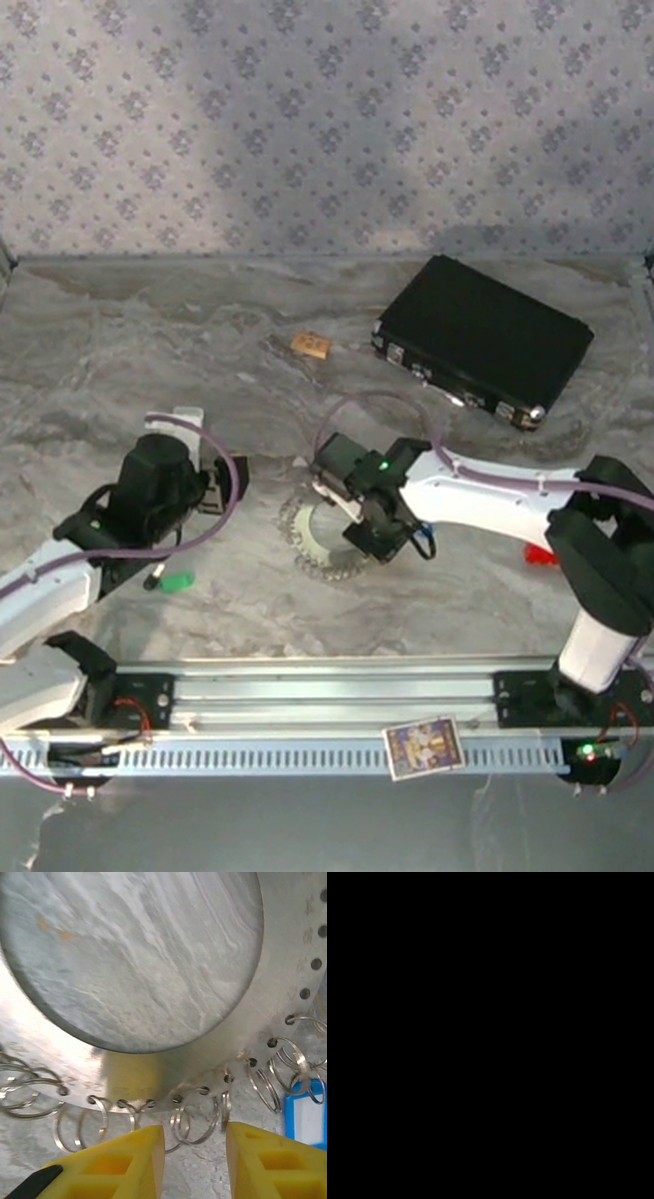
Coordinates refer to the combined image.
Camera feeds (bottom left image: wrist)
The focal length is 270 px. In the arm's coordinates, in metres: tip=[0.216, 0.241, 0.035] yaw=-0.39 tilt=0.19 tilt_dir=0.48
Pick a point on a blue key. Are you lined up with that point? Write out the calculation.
Blue key: pixel (308, 1113)
Going straight down, the gripper lands at: (189, 1102)
Gap right in the picture ≈ 0.056 m
Gap up in the picture ≈ -0.012 m
Picture right, in the arm's axes = (cos(yaw), sin(yaw)) = (cos(-0.39), sin(-0.39)) = (0.925, -0.380)
Picture up, in the arm's axes = (-sin(yaw), cos(yaw)) = (0.380, 0.925)
Move = gap right * picture right + gap up * picture up = 0.056 * (0.925, -0.380) + (-0.012) * (0.380, 0.925) = (0.047, -0.032) m
Target = tip + move = (0.216, 0.241) + (0.047, -0.032) = (0.263, 0.209) m
Length of the move = sqrt(0.047^2 + (-0.032)^2) = 0.057 m
Lined up (within 0.02 m)? 0.057 >= 0.02, so no
